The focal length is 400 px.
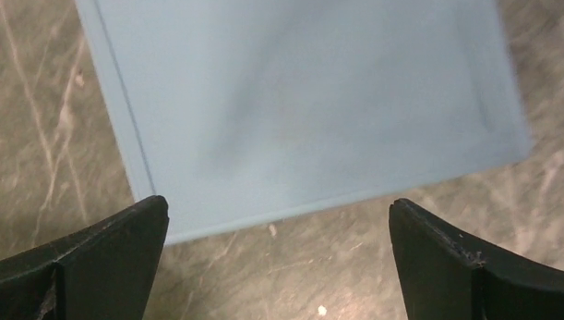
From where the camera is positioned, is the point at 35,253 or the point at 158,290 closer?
the point at 35,253

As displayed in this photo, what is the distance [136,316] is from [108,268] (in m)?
0.027

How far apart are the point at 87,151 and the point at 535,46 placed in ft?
1.051

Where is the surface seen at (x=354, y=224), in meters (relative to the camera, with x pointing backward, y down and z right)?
(-0.270, 0.043, 0.049)

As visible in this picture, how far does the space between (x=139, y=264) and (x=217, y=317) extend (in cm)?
20.0

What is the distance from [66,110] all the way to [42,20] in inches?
2.82

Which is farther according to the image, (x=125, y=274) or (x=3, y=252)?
(x=3, y=252)

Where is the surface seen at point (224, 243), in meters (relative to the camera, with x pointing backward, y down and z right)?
(-0.296, 0.061, -0.042)

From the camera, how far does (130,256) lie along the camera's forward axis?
0.389ft

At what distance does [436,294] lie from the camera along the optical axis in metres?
0.101

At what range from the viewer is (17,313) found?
0.071 m

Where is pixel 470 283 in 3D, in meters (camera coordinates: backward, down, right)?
(-0.081, 0.025, 0.039)

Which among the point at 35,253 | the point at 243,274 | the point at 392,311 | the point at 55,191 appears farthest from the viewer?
the point at 55,191

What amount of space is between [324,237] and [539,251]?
5.30 inches

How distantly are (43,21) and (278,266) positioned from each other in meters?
0.260

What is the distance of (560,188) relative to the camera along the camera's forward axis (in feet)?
0.771

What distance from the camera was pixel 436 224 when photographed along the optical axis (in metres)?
0.110

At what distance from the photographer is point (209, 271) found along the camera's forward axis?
11.89 inches

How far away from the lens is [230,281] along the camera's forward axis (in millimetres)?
299

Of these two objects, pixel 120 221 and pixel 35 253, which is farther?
pixel 120 221

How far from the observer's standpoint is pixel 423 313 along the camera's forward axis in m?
0.111

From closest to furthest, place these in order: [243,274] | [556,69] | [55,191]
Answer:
[556,69] < [243,274] < [55,191]

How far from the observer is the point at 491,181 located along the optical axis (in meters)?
0.245
